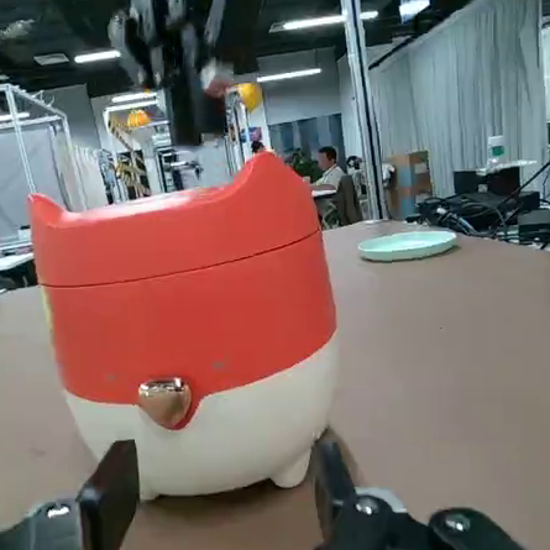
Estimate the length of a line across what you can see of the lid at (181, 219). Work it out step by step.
Actual span: about 14.5 cm
Edges: (34, 246), (311, 196)
Apparent span = sqrt((311 - 34)^2 + (246 - 196)^2) = 281 px
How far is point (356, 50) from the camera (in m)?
1.28
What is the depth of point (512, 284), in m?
0.59
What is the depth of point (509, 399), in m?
0.33
